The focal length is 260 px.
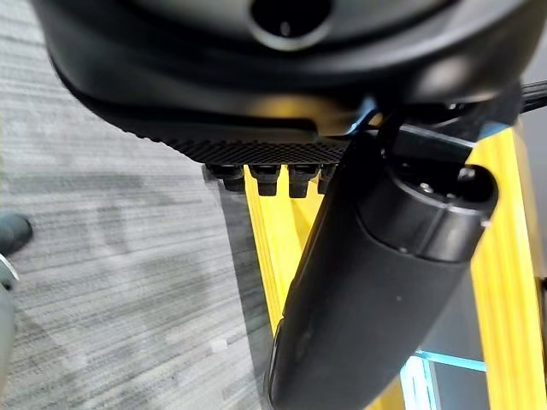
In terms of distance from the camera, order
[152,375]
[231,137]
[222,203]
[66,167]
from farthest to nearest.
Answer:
1. [222,203]
2. [152,375]
3. [66,167]
4. [231,137]

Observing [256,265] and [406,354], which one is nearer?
[406,354]

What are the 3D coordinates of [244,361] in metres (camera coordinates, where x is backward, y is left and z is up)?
(-0.705, 0.116, -0.404)

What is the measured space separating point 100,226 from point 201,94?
23.31 inches

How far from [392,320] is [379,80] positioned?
2.27 inches

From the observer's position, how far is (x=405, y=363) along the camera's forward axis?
76mm

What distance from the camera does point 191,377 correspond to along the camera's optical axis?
60.8cm

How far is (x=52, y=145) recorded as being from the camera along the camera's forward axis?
1.580 feet

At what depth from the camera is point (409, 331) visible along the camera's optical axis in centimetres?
6.9

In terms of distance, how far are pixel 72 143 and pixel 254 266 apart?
1.663ft

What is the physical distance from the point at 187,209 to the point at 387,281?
0.642 metres

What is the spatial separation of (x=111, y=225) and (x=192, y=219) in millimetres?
171

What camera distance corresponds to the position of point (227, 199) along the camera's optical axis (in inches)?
28.57

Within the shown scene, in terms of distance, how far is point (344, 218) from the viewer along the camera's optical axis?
0.215 ft

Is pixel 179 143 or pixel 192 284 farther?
pixel 192 284

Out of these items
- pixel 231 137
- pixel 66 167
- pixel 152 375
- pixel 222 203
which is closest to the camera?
pixel 231 137

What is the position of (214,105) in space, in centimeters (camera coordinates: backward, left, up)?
(-5.6, 1.6, 2.3)

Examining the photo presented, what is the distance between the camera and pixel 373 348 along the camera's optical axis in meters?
0.073

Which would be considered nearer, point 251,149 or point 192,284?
point 251,149

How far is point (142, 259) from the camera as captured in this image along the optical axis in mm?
566

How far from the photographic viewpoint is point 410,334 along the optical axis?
6.9 centimetres

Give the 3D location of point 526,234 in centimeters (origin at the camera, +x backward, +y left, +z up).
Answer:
(-27.8, -25.8, -2.3)

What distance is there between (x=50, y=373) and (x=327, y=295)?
63.0 centimetres
